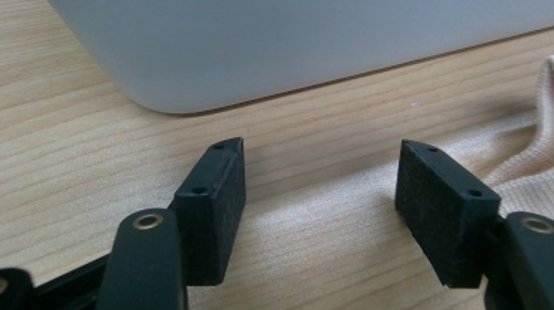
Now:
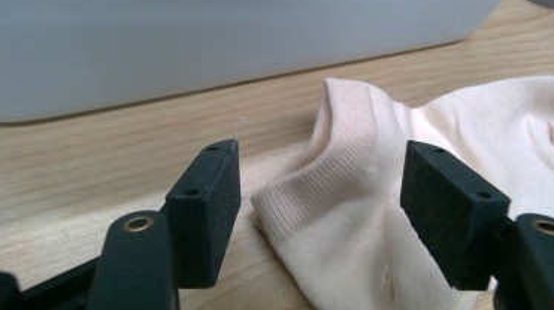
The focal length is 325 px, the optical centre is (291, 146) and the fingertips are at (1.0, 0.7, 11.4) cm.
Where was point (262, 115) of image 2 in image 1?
[436, 101]
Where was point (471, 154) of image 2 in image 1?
out of view
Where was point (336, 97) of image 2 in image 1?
out of view
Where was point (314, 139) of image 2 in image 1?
[545, 134]
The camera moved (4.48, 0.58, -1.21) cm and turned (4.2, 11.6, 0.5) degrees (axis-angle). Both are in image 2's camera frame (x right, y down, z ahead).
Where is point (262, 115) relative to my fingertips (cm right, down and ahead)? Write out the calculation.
Same point in image 1: (436, 101)
Lens distortion: small
Corrected for the turn = (436, 101) rotated by (-4.2, -11.6, -0.5) degrees = (362, 126)
Parallax in x = 362 - 262 = 100 px
Pixels from centre = 362 - 291 = 71 px
Depth = (focal length × move right - pixels from centre × move ahead) / parallax = (325 × 4.48 - 71 × (-1.21)) / 100 = (1456 - (-85.91)) / 100 = 1541.91 / 100 = 15.4 cm
Right of the camera = (x - centre x) × depth / focal length = (262 - 291) × 15.4 / 325 = -1.4 cm
Down from the camera = (y - centre y) × depth / focal length = (115 - 146) × 15.4 / 325 = -1.5 cm
From the fingertips = (right, down, depth) - fingertips = (-1.4, -1.5, 15.4) - (1.0, 0.7, 11.4) = (-2.4, -2.2, 4.0) cm
Between the fingers? no
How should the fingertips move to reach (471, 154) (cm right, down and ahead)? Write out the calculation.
Same point in image 1: out of view, so can't triangulate
Estimated depth ≈ 14.8 cm
Right of the camera = (x - centre x) × depth / focal length = (471 - 291) × 14.8 / 325 = 8.2 cm
Down from the camera = (y - centre y) × depth / focal length = (154 - 146) × 14.8 / 325 = 0.4 cm
From the fingertips = (right, down, depth) - fingertips = (8.2, 0.4, 14.8) - (1.0, 0.7, 11.4) = (7.2, -0.3, 3.4) cm
Between the fingers? no
